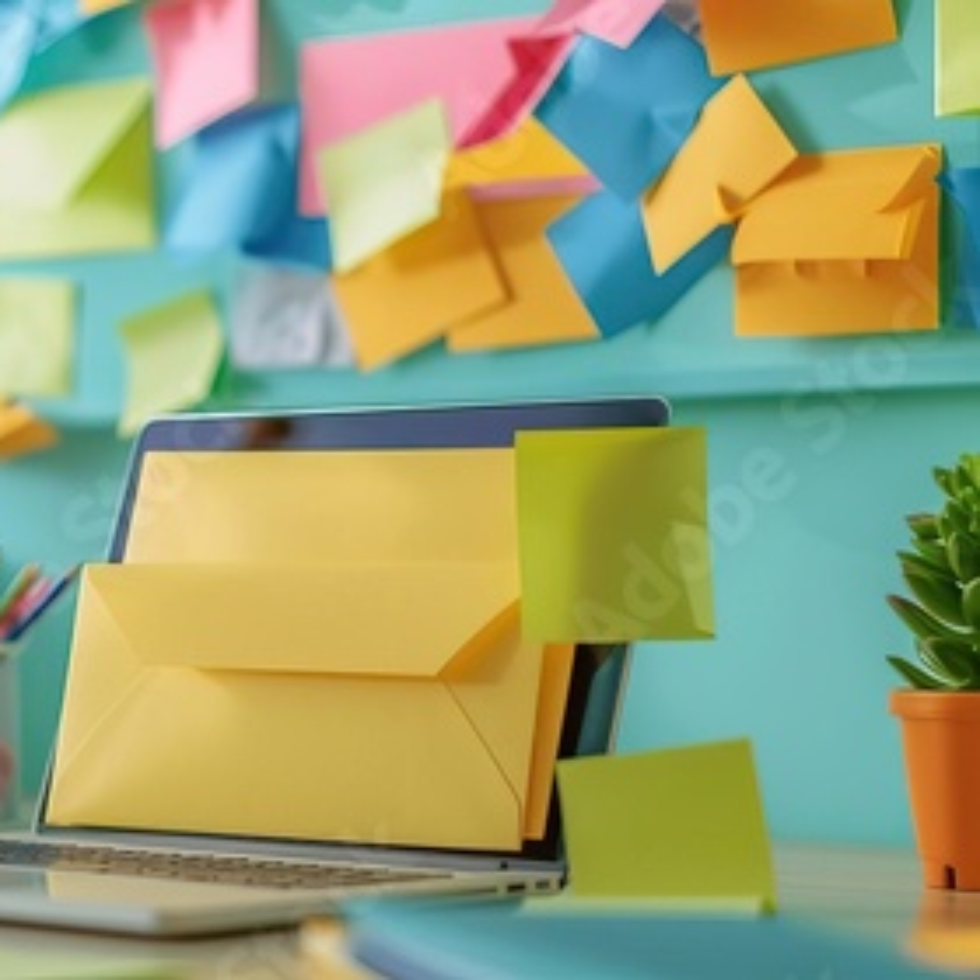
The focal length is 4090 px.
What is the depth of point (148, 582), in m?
1.75
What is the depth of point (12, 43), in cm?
217.2
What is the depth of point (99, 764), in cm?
175.6
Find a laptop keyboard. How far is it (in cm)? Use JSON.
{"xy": [148, 862], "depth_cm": 164.6}
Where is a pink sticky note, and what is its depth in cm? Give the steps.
Location: (418, 75)
Opposite edges: (302, 113), (568, 50)
Apparent size = √((568 − 302)² + (113 − 50)²) = 273 px
Actual size ≈ 13.1 cm
Distance from the camera = focal length × actual size / apparent size = 4090 × 13.1 / 273 = 196.3 cm
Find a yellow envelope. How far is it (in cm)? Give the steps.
Location: (302, 701)
Opposite edges: (64, 701), (540, 705)
Apparent size = √((540 − 64)² + (705 − 701)²) = 476 px
Actual size ≈ 19.8 cm
Distance from the camera = focal length × actual size / apparent size = 4090 × 19.8 / 476 = 170.1 cm
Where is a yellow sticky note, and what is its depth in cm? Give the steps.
Location: (666, 827)
Opposite edges: (561, 817), (768, 841)
Apparent size = √((768 − 561)² + (841 − 817)²) = 208 px
Actual size ≈ 7.7 cm
Distance from the camera = focal length × actual size / apparent size = 4090 × 7.7 / 208 = 151.4 cm
